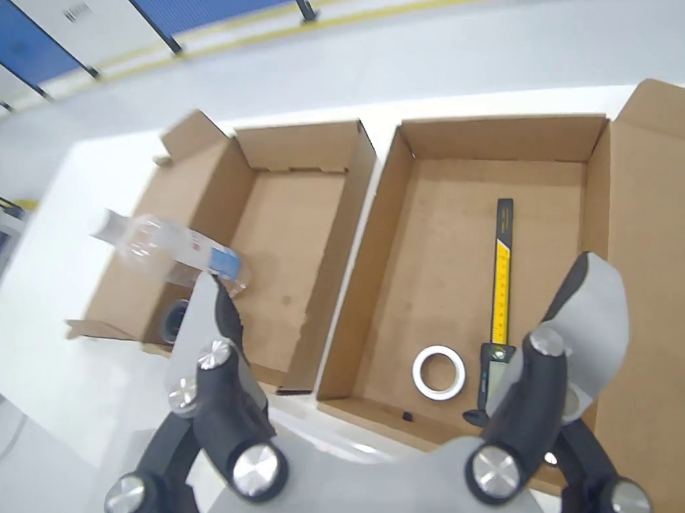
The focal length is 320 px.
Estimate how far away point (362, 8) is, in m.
2.00
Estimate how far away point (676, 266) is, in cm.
23.5
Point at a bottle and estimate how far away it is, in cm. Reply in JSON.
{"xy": [155, 246], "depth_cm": 31.3}
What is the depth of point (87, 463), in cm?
40.9
